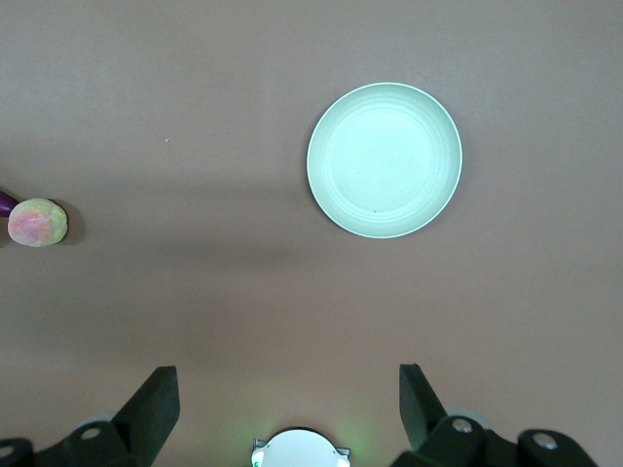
Prompt: depth from camera for the green-yellow fruit
Response: 573 mm

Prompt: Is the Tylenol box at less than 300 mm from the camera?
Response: not visible

Prompt: Distance of the green plate from the lens?
Response: 570 mm

